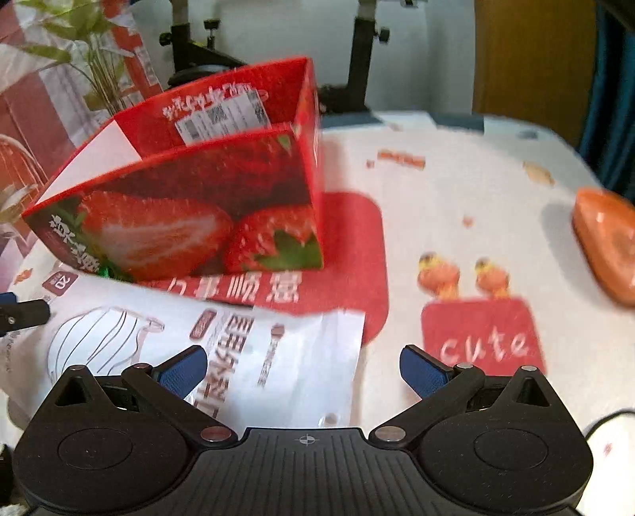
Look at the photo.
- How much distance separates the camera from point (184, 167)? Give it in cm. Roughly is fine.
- 17 cm
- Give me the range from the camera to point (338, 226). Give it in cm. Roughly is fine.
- 28 cm
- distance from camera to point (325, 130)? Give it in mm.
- 416 mm
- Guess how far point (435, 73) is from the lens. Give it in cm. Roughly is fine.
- 80 cm
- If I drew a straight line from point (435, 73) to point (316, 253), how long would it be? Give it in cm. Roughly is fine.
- 103 cm
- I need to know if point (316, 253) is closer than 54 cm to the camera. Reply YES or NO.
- YES
